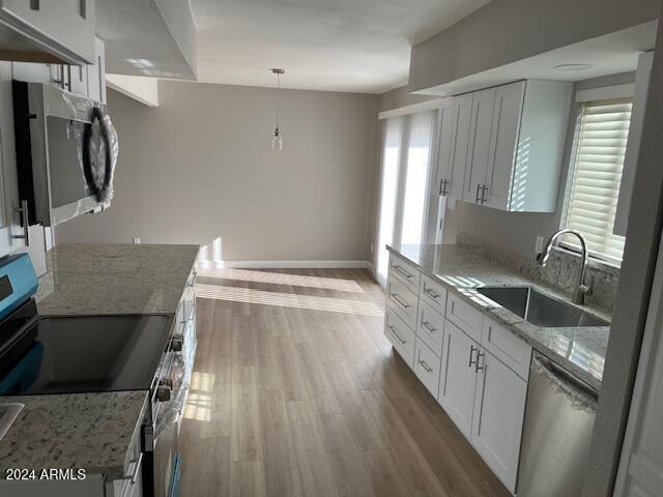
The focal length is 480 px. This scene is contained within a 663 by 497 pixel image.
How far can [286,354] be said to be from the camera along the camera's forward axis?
400 centimetres

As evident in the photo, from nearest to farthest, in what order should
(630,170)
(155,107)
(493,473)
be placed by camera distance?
(630,170) → (493,473) → (155,107)

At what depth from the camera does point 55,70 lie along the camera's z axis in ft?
5.69

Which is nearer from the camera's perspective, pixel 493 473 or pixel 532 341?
pixel 532 341

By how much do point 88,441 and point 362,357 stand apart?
301 cm

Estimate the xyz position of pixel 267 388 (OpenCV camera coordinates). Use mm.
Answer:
(-455, 1003, 3412)

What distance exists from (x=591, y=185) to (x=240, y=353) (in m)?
2.85

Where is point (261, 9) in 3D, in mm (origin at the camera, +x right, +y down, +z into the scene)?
(-420, -1436, 2871)

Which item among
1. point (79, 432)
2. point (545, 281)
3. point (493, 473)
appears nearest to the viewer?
point (79, 432)

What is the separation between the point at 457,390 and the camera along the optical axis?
284 cm

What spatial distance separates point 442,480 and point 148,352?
1.71m

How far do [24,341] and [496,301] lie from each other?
7.97 feet

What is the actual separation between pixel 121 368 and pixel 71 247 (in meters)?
2.05

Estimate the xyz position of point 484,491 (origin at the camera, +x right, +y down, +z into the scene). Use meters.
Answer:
(0.77, 1.23, 2.42)

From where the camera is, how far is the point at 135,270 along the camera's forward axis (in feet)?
8.97

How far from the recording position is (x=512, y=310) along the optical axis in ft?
9.78

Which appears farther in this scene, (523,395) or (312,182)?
(312,182)

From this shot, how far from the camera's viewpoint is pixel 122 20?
213 centimetres

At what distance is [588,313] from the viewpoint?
8.09 ft

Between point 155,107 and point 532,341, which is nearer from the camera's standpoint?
point 532,341

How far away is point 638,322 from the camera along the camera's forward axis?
47.9 inches

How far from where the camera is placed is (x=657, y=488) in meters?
1.17

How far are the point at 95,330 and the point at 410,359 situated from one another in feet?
7.74
